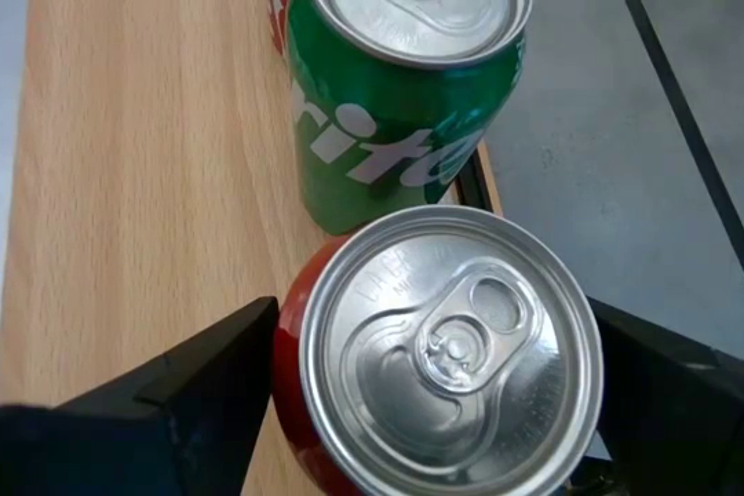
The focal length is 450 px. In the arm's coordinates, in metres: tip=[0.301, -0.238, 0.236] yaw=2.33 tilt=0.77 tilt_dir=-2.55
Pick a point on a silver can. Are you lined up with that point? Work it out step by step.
Silver can: pixel (452, 369)
Going straight down, the gripper lands at: (417, 323)
Gap right in the picture ≈ -0.002 m
Gap up in the picture ≈ -0.015 m
Picture right, in the arm's axes = (cos(yaw), sin(yaw)) = (cos(2.33), sin(2.33)) = (-0.688, 0.725)
Picture up, in the arm's axes = (-sin(yaw), cos(yaw)) = (-0.725, -0.688)
Move = gap right × picture right + gap up × picture up = -0.002 × (-0.688, 0.725) + (-0.015) × (-0.725, -0.688) = (0.012, 0.009) m
Goal = tip + move = (0.301, -0.238) + (0.012, 0.009) = (0.313, -0.229) m
Distance to move = √(0.012² + 0.009²) = 0.015 m
Lined up (within 0.02 m)? 0.015 < 0.02, so yes
